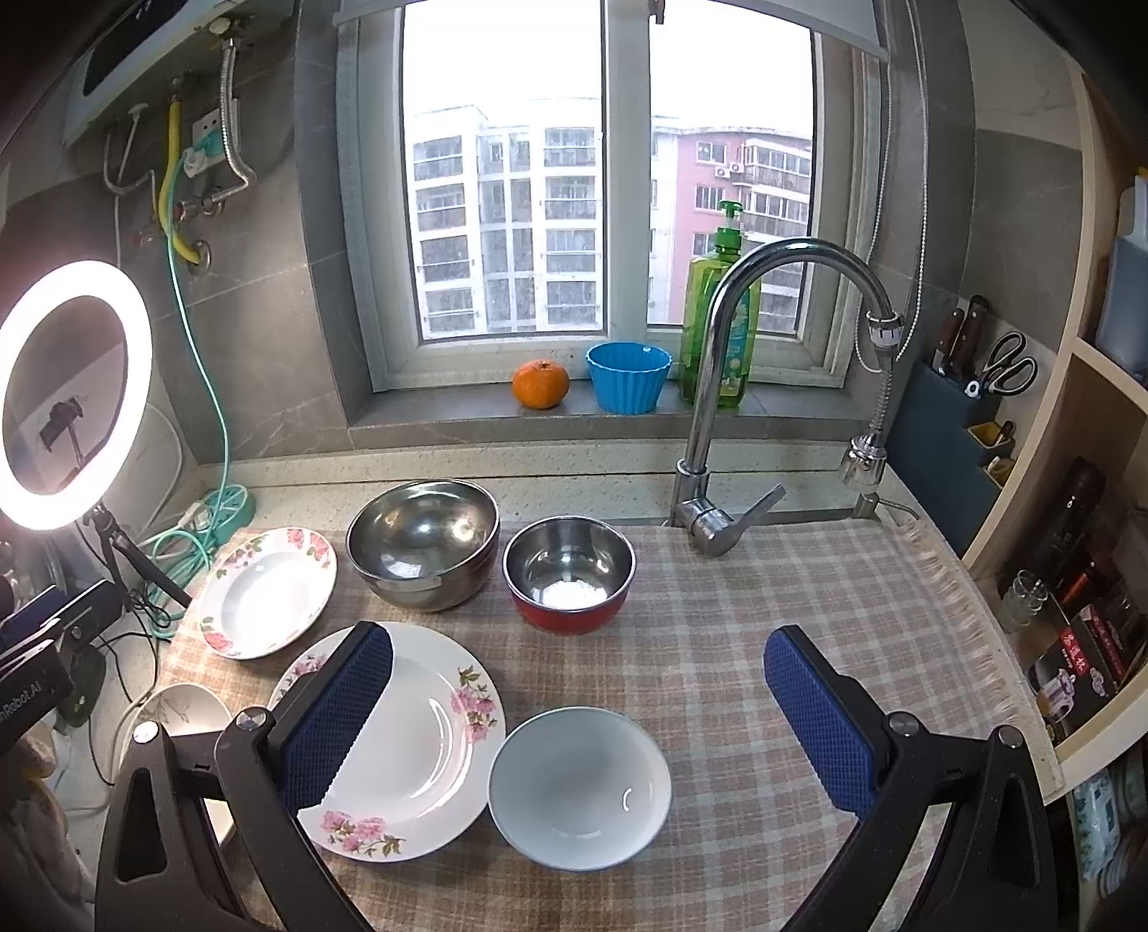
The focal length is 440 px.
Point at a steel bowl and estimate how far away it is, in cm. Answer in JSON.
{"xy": [424, 545], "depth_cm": 41.1}
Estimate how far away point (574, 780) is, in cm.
25.3
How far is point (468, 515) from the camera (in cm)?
42.1
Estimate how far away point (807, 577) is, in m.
0.418
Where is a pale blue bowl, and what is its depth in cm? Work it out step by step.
Pixel: (628, 373)
Opposite edges: (591, 378), (665, 378)
Apparent span = 665 − 591 = 74 px
Real span ≈ 9.3 cm
Distance from the camera = focal length × real span ÷ apparent span = 440 × 9.3 ÷ 74 = 55.3 cm
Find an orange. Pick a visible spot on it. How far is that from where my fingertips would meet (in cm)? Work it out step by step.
Where the fingertips would meet: pixel (580, 620), depth ≈ 12.9 cm
Orange: pixel (539, 383), depth ≈ 55.2 cm
Forward = object depth − fingertip depth = 55.2 − 12.9 = 42.3 cm
Right of the fingertips ≈ -4.8 cm
Down from the fingertips ≈ -18.3 cm
Straight-line distance = √(forward² + right² + down²) = √(42.3² + (-4.8)² + (-18.3)²) = 46.3 cm
